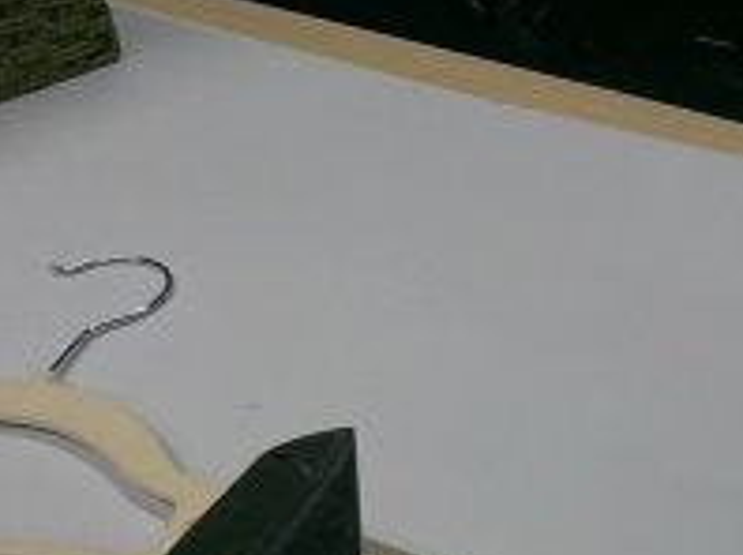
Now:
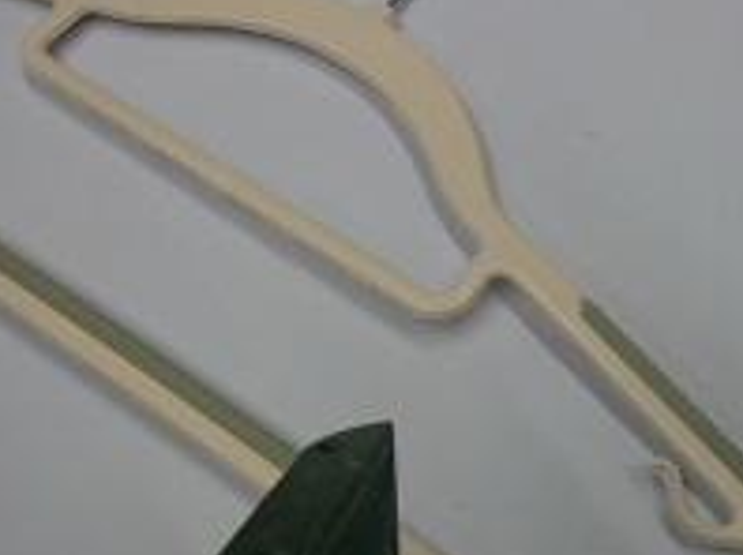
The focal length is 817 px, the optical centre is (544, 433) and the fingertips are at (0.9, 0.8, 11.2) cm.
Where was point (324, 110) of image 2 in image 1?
[0, 457]
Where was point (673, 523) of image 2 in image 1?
out of view
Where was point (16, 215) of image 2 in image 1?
out of view
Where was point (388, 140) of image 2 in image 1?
[68, 463]
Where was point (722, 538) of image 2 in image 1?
out of view
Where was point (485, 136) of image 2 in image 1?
[160, 431]
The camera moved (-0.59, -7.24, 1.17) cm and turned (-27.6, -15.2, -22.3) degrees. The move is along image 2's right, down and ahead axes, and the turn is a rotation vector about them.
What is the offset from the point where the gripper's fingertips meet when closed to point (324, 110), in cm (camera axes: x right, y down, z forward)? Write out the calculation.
In image 1: (0, 457)
Lens distortion: small
Without the rotation = (0, 457) rotated by (27.6, 15.2, 22.3) degrees = (319, -116)
Parallax in y = -116 - 110 = -226 px
Pixels from centre = -116 - 433 = -549 px
Depth = (focal length * move down - pixels from centre * move ahead) / parallax = (817 * (-7.24) - (-549) * 1.17) / (-226) = (-5915.08 - (-642.33)) / (-226) = -5272.75 / (-226) = 23.3 cm
Right of the camera = (x - centre x) * depth / focal length = (324 - 544) * 23.3 / 817 = -6.3 cm
Down from the camera = (y - centre y) * depth / focal length = (110 - 433) * 23.3 / 817 = -9.2 cm
From the fingertips = (right, down, depth) - fingertips = (-6.3, -9.2, 23.3) - (0.9, 0.8, 11.2) = (-7.2, -10.0, 12.1) cm
Is that point where the fingertips would close? no
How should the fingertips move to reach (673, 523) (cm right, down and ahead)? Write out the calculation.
In image 1: out of view, so can't triangulate
Depth by eye ≈ 20.0 cm
Right of the camera = (x - centre x) * depth / focal length = (673 - 544) * 20.0 / 817 = 3.2 cm
Down from the camera = (y - centre y) * depth / focal length = (523 - 433) * 20.0 / 817 = 2.2 cm
From the fingertips = (right, down, depth) - fingertips = (3.2, 2.2, 20.0) - (0.9, 0.8, 11.2) = (2.3, 1.4, 8.8) cm
Is that point where the fingertips would close? no
